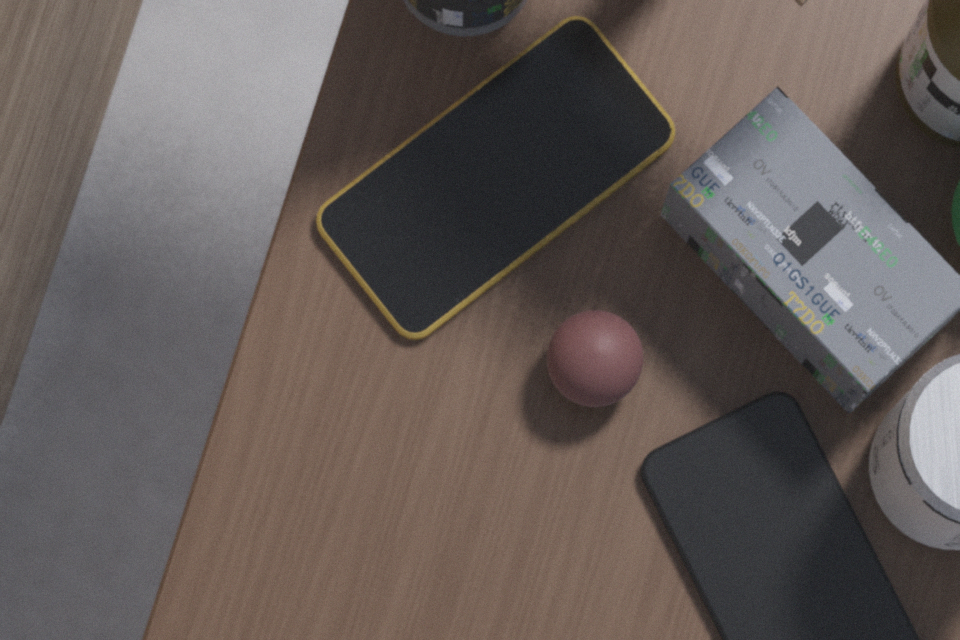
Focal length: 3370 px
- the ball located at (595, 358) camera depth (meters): 1.47
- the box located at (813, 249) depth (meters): 1.45
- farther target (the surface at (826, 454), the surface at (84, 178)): surface at (84, 178)
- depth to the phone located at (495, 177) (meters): 1.52
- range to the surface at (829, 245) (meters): 1.45
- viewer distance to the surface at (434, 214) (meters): 1.52
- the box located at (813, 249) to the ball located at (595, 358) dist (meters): 0.11
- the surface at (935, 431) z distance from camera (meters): 1.40
